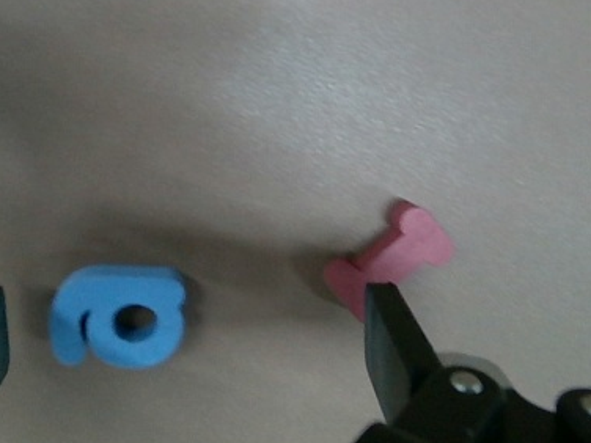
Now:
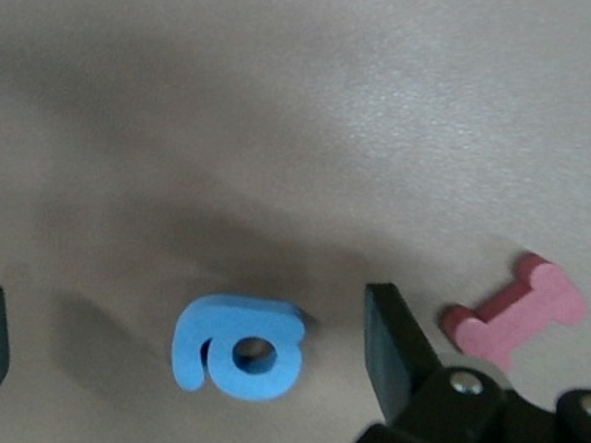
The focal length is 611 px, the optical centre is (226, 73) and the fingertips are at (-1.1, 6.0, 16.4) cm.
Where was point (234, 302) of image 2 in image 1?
[114, 271]
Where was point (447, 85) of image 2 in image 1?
[316, 41]
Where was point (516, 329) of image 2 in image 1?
[389, 273]
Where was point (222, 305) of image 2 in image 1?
[102, 275]
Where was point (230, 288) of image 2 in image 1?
[111, 257]
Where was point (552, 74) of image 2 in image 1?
[416, 26]
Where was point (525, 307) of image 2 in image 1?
[397, 251]
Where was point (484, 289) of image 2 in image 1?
[360, 238]
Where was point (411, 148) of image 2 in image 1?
[283, 105]
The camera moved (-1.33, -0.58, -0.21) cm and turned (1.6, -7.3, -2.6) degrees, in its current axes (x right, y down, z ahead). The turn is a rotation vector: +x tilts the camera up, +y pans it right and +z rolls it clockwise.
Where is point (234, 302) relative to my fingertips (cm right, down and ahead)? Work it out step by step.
Same point in image 1: (114, 271)
Lens distortion: small
Corrected for the turn = (114, 271) rotated by (-1.6, 7.3, 2.6) degrees = (183, 283)
Parallax in x = 183 - 234 = -51 px
Pixels from centre = 183 - 226 = -43 px
Depth = (focal length * move right - pixels from centre * move ahead) / parallax = (611 * (-1.33) - (-43) * (-0.21)) / (-51) = (-812.63 - 9.03) / (-51) = -821.66 / (-51) = 16.1 cm
Right of the camera = (x - centre x) * depth / focal length = (234 - 226) * 16.1 / 611 = 0.2 cm
Down from the camera = (y - centre y) * depth / focal length = (302 - 73) * 16.1 / 611 = 6.0 cm
Offset = (right, down, depth) - fingertips = (0.2, 6.0, 16.1) - (-1.1, 6.0, 16.4) = (1.3, 0.0, -0.3) cm
Is that point where the fingertips would close? yes
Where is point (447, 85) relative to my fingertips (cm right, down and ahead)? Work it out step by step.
Same point in image 1: (316, 41)
Lens distortion: small
Corrected for the turn = (316, 41) rotated by (-1.6, 7.3, 2.6) degrees = (398, 63)
Parallax in x = 398 - 447 = -49 px
Pixels from centre = 398 - 226 = 172 px
Depth = (focal length * move right - pixels from centre * move ahead) / parallax = (611 * (-1.33) - 172 * (-0.21)) / (-49) = (-812.63 - (-36.12)) / (-49) = -776.51 / (-49) = 15.8 cm
Right of the camera = (x - centre x) * depth / focal length = (447 - 226) * 15.8 / 611 = 5.7 cm
Down from the camera = (y - centre y) * depth / focal length = (85 - 73) * 15.8 / 611 = 0.3 cm
Offset = (right, down, depth) - fingertips = (5.7, 0.3, 15.8) - (-1.1, 6.0, 16.4) = (6.8, -5.7, -0.6) cm
Is that point where the fingertips would close? no
